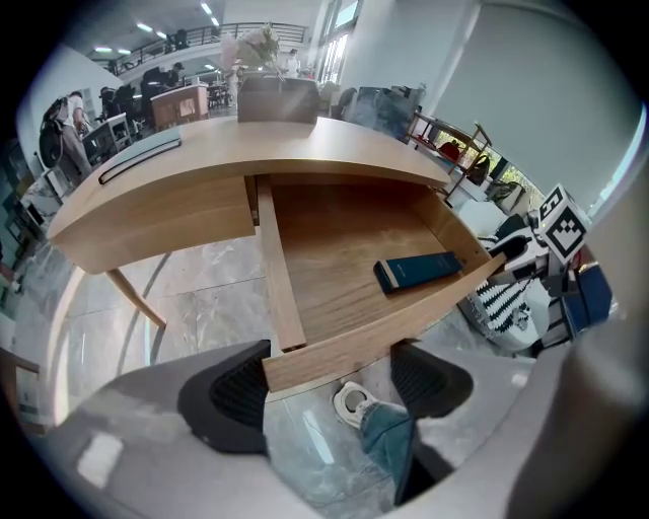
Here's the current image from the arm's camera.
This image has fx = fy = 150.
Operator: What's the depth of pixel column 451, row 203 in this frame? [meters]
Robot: 1.120 m
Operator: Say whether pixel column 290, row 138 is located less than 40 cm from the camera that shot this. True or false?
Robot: true
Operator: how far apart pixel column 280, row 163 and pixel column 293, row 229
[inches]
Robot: 3.5 in
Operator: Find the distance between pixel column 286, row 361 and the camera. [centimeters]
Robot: 7.1 cm
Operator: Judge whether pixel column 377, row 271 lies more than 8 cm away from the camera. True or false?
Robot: true
